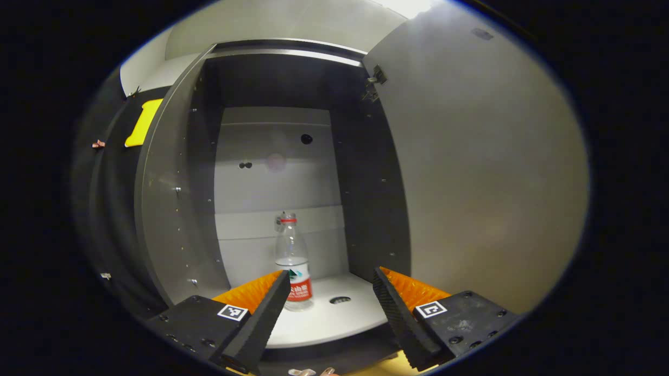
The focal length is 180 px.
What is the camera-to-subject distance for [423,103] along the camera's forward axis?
20.9 centimetres

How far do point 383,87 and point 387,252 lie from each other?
14.80 inches

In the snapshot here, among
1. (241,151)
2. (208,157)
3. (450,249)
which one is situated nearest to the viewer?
(450,249)

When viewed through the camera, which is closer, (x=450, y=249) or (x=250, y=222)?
(x=450, y=249)

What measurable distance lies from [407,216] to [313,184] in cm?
28.4

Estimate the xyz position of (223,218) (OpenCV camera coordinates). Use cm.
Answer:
(-28.3, 8.8, 37.2)

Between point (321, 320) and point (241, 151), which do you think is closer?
point (321, 320)

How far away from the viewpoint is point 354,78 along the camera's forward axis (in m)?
0.36

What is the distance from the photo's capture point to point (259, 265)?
0.38 meters

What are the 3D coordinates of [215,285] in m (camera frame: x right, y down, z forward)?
(-0.255, 0.241, 0.251)

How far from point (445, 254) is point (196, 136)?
49.9 cm

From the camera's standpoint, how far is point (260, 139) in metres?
0.45

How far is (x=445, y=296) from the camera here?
0.08 meters

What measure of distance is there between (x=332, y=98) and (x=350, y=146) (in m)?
0.20

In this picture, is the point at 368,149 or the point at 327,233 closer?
the point at 368,149

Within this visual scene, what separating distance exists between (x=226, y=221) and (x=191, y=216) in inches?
5.73

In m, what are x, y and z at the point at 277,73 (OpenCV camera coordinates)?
(-0.132, -0.310, 0.311)

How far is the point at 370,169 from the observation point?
0.37 meters

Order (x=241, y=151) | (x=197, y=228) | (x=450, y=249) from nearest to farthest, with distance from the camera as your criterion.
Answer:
1. (x=450, y=249)
2. (x=197, y=228)
3. (x=241, y=151)

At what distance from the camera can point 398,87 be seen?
246 mm

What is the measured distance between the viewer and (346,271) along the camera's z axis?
0.47 metres

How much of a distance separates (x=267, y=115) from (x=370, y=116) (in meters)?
0.32

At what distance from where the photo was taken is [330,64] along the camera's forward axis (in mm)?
298
